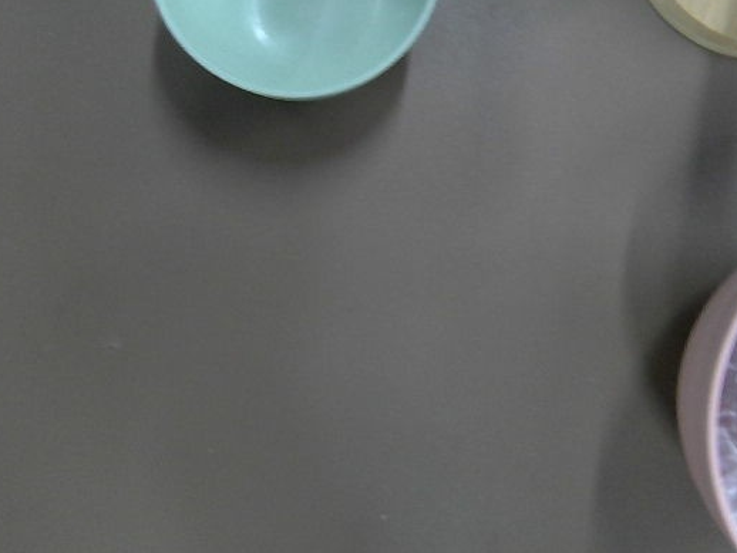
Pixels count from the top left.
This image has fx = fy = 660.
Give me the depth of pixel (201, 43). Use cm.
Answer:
Depth: 31.1 cm.
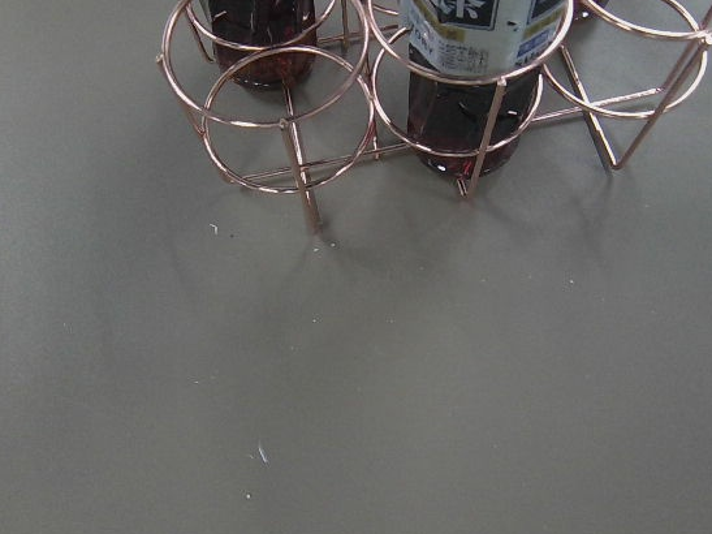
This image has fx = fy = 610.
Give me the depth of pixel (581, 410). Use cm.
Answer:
Depth: 30.4 cm.
